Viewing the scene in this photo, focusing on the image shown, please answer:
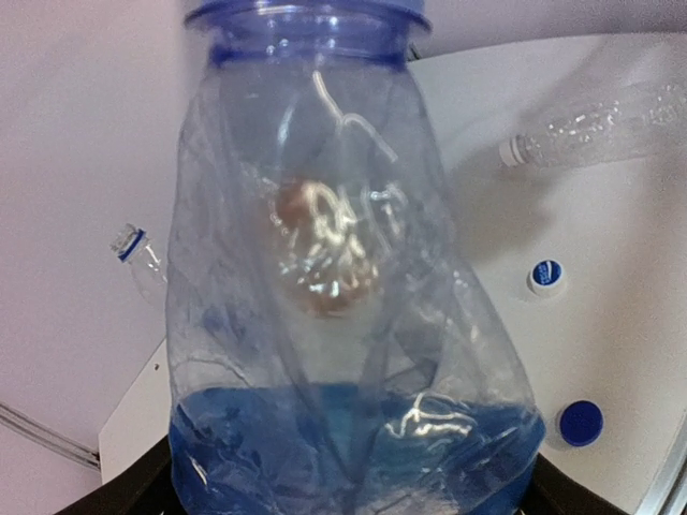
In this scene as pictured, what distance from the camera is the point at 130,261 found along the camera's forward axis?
10.11 inches

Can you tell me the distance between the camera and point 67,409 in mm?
540

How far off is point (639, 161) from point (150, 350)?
80.7 centimetres

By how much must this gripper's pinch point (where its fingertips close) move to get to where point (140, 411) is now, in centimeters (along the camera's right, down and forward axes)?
(-35.4, 22.9, 44.2)

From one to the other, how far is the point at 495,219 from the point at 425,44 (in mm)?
628

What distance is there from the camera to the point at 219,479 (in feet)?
0.20

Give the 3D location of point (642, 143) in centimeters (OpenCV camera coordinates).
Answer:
(31.0, -11.2, 27.6)

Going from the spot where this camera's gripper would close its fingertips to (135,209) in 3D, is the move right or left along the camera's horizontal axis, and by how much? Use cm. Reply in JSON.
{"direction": "left", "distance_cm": 35.8}

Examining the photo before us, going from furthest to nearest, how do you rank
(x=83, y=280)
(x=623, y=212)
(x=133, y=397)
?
(x=133, y=397)
(x=83, y=280)
(x=623, y=212)

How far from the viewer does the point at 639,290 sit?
0.21 meters

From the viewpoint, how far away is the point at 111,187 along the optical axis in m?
0.53

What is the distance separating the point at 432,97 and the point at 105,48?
0.58 meters

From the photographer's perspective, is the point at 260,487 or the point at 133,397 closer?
the point at 260,487

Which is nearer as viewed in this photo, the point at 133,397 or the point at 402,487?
the point at 402,487

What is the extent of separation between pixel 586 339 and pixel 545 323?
0.121 ft

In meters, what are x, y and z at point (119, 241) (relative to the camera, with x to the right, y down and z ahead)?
(-0.177, -0.008, 0.256)

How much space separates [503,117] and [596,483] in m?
0.44

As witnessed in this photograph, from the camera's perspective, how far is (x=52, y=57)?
1.354ft

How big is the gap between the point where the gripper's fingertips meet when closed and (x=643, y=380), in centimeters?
22.1

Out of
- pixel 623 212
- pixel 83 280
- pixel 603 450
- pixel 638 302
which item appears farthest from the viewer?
pixel 83 280

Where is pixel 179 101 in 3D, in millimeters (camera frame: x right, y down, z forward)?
(-285, -265, 565)

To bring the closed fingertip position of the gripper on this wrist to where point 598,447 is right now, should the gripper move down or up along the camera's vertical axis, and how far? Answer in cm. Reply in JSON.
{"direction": "down", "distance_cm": 7.4}

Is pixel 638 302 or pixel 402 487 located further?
pixel 638 302

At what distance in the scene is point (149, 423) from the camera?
1.626ft

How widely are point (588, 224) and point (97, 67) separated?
2.357 feet

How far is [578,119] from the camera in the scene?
0.973 feet

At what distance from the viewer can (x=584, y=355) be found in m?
0.22
